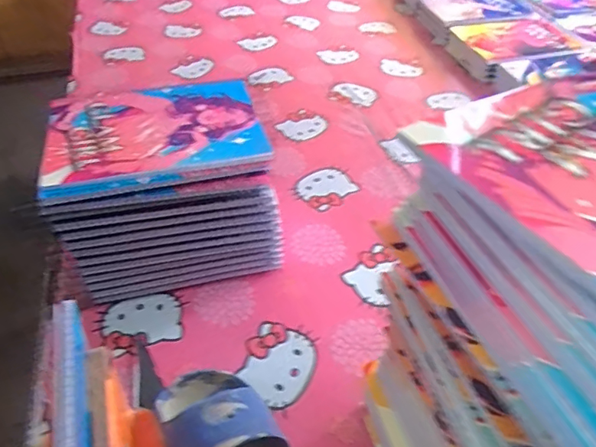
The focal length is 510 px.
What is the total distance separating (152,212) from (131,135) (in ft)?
0.268

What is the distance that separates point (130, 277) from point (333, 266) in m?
0.218

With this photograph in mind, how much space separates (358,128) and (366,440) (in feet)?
1.560

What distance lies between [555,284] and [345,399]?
0.303 m

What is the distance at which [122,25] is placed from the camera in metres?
1.103

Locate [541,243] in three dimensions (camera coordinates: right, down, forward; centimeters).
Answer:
(8.9, 0.7, 18.7)

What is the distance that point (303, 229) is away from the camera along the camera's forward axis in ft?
2.026

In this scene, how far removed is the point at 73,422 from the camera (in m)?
0.312

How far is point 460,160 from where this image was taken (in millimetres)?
218

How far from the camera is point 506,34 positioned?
0.976 m

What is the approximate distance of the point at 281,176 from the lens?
0.686m

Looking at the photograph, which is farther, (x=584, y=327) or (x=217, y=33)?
(x=217, y=33)

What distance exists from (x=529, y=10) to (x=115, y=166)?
0.947m

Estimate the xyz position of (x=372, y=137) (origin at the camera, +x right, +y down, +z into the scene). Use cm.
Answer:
(10.9, -12.6, 74.8)

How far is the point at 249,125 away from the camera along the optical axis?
0.500 metres

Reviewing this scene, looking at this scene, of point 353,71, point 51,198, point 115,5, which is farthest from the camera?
point 115,5

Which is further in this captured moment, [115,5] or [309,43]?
[115,5]

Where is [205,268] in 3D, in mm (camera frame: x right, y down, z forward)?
(-96, 46, 529)

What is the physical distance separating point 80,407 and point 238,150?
0.246 meters

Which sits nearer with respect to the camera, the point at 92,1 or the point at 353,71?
the point at 353,71

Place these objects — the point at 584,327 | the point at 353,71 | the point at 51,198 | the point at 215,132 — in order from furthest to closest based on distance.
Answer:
1. the point at 353,71
2. the point at 215,132
3. the point at 51,198
4. the point at 584,327

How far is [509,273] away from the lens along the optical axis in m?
0.206

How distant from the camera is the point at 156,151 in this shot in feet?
1.532
